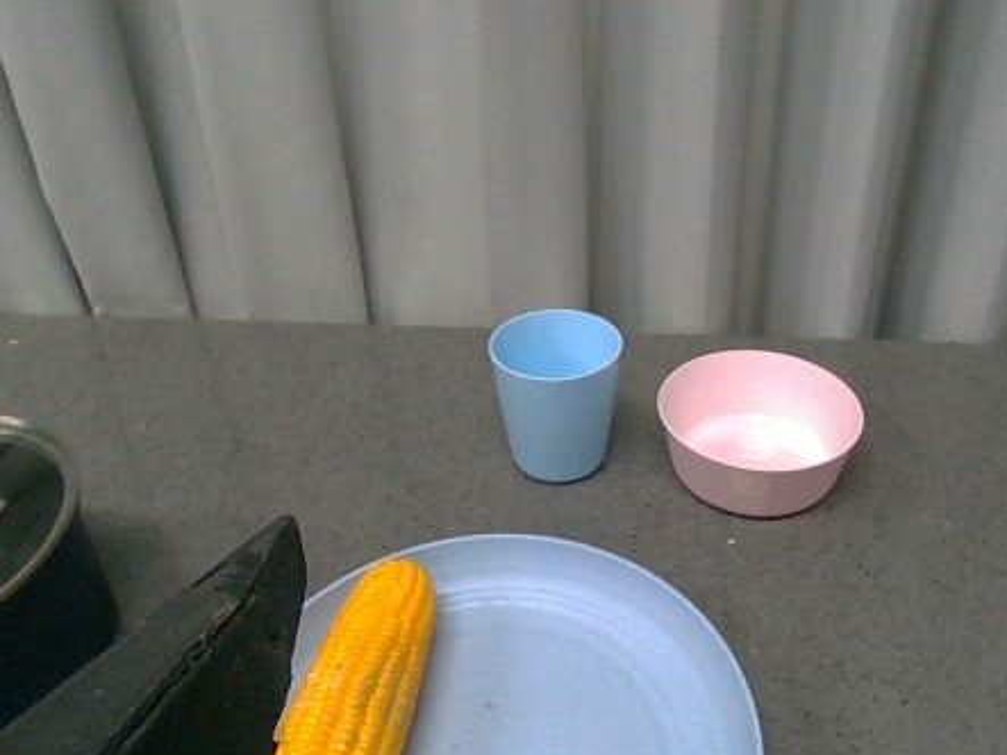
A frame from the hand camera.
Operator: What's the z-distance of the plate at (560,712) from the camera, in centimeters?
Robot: 39.7
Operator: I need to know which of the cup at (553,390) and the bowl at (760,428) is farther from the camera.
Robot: bowl
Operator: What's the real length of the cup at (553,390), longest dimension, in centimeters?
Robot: 10.5
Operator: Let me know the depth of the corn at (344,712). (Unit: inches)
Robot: 13.6
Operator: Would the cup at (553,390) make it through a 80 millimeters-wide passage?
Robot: Yep.
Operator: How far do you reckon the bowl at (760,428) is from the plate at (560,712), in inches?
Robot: 9.5
